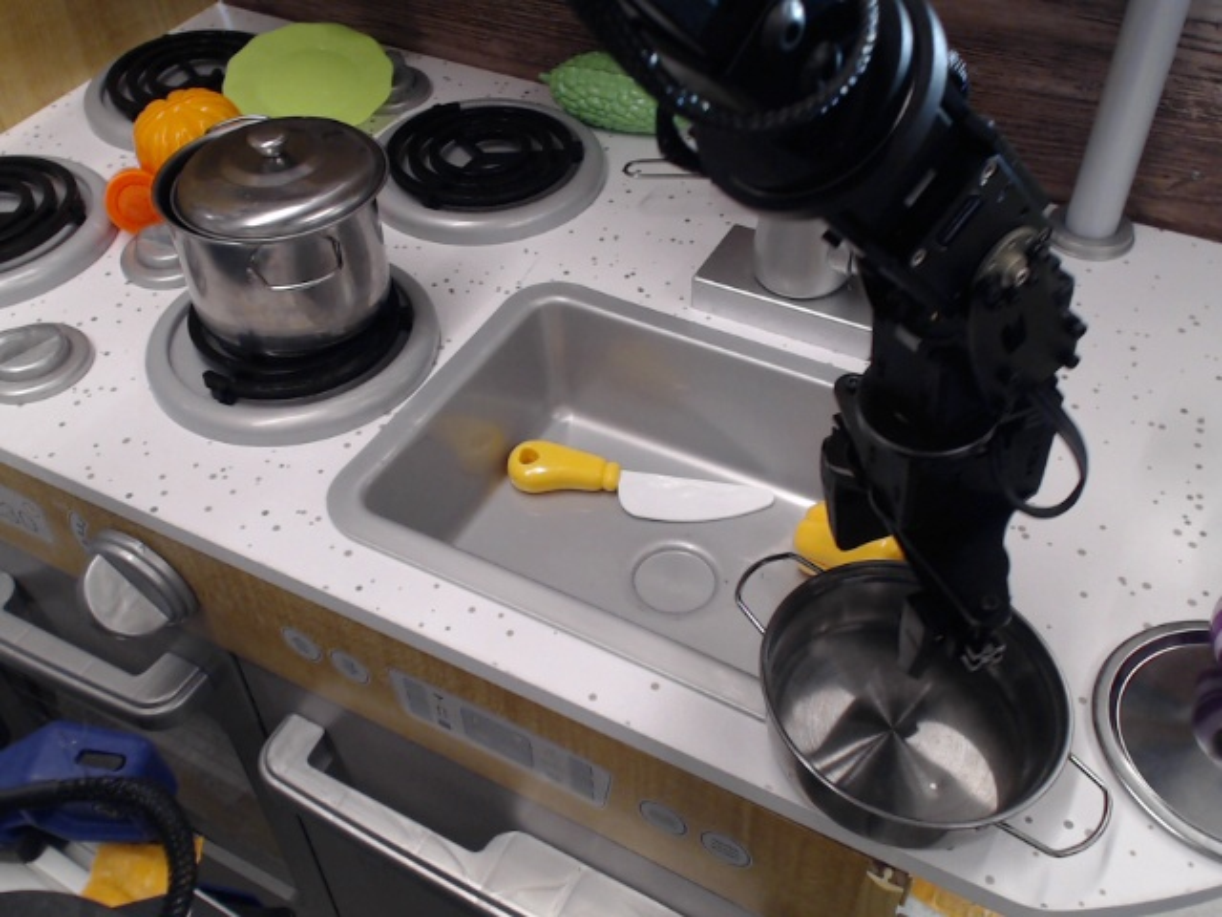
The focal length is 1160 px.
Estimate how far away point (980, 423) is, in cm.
32.0
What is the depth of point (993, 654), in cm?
35.1
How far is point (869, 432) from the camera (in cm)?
32.6
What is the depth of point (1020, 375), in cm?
29.9
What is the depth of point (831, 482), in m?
0.402
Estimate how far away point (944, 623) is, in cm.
35.1
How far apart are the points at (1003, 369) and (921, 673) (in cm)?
12.9
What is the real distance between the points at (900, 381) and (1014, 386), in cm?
3.0
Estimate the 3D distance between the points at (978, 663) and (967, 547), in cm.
3.6
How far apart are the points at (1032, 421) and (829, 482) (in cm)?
9.1
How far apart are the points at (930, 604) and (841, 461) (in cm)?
6.1
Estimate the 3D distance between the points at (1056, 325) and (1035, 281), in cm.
2.8
